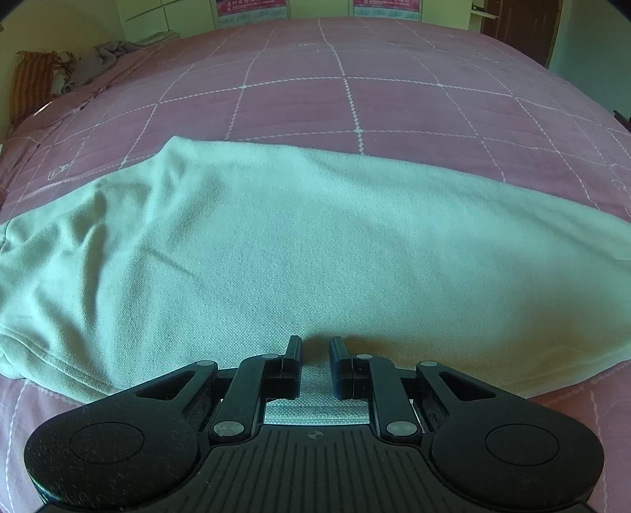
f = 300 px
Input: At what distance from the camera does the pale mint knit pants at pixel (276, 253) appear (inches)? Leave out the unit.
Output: 8.3
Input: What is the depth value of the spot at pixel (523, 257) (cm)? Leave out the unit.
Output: 19.4
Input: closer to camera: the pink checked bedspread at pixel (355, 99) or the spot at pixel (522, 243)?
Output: spot at pixel (522, 243)
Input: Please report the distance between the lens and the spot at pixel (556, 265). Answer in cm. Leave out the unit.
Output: 18.7
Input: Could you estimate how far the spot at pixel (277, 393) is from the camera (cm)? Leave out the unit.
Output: 10.2
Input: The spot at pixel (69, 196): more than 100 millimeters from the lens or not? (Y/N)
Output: Y
